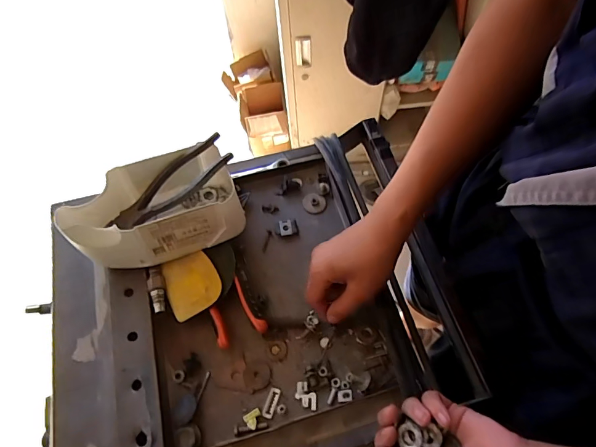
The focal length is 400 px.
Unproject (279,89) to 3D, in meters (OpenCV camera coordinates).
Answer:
(-0.074, -0.538, 1.598)

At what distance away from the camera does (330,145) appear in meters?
0.540

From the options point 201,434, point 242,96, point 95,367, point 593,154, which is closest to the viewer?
point 593,154

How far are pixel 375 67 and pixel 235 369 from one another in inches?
27.78

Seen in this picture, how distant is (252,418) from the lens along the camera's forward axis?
0.409m

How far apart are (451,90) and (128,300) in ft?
1.302

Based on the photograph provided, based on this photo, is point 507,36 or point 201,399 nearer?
point 507,36

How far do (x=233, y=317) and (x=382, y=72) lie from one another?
659 millimetres

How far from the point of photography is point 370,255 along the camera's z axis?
378 millimetres

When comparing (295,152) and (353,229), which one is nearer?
(353,229)

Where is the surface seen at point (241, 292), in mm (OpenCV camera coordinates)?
(-63, 77, 446)

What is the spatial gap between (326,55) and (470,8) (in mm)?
414

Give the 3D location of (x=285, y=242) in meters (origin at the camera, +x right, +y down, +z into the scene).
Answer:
(-0.016, 0.024, 0.509)

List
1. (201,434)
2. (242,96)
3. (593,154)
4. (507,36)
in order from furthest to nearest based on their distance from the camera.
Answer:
1. (242,96)
2. (201,434)
3. (507,36)
4. (593,154)

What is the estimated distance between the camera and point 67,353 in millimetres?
461

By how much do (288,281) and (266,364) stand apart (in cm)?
10.0

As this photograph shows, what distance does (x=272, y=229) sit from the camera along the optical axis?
514 mm

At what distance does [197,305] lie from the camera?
17.42 inches

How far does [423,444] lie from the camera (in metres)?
0.334

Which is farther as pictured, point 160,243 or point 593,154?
point 160,243

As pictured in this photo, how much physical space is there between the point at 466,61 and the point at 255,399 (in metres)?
0.384

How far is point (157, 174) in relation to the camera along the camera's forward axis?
0.455 metres

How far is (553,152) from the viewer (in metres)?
0.250
